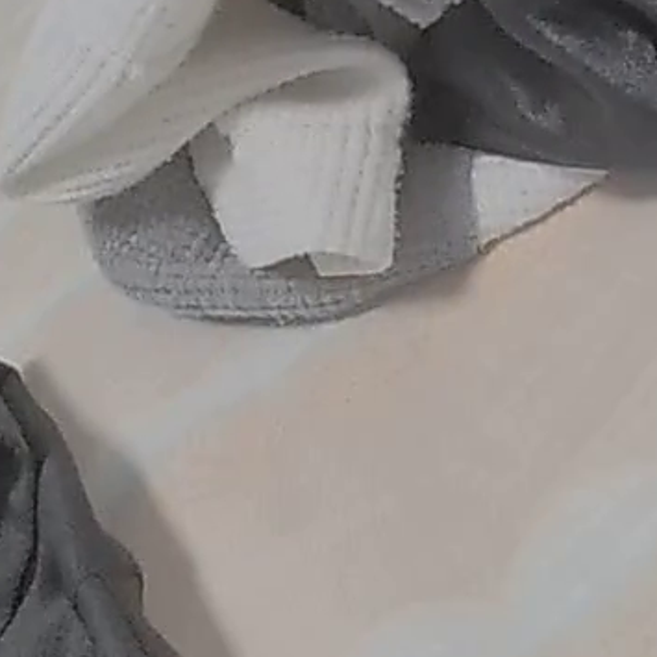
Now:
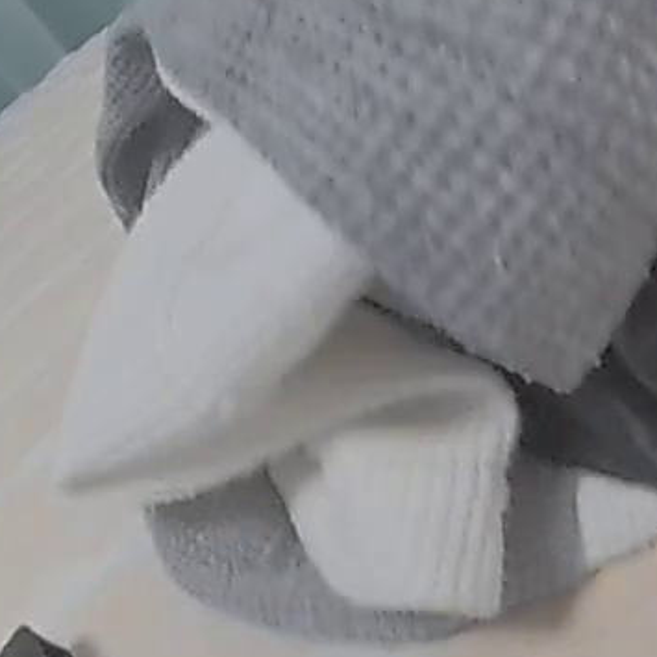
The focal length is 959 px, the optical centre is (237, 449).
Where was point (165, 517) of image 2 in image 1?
[100, 218]
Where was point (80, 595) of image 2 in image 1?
[33, 323]
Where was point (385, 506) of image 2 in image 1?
[284, 166]
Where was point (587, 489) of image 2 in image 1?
[482, 166]
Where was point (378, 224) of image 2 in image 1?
out of view
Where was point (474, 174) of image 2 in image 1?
out of view
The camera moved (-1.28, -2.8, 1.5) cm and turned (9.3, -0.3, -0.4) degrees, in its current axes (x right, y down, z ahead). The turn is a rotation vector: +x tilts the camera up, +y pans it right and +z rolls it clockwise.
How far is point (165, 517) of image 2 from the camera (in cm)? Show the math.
Same point in image 1: (100, 218)
Lens distortion: small
Without the rotation = (100, 218) rotated by (-9.3, 0.3, 0.4) degrees = (110, 377)
Disparity in y = 377 - 517 = -140 px
Pixels from centre = 377 - 449 = -72 px
Depth = (focal length × move down - pixels from centre × move ahead) / disparity = (959 × (-2.8) - (-72) × 1.5) / (-140) = (-2685.2 - (-108)) / (-140) = -2577.2 / (-140) = 18.4 cm
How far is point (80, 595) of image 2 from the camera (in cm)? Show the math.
Same point in image 1: (33, 323)
Lens distortion: small
Without the rotation = (33, 323) rotated by (-9.3, 0.3, 0.4) degrees = (40, 478)
Disparity in y = 478 - 595 = -117 px
Pixels from centre = 478 - 449 = 29 px
Depth = (focal length × move down - pixels from centre × move ahead) / disparity = (959 × (-2.8) - 29 × 1.5) / (-117) = (-2685.2 - 43.5) / (-117) = -2728.7 / (-117) = 23.3 cm
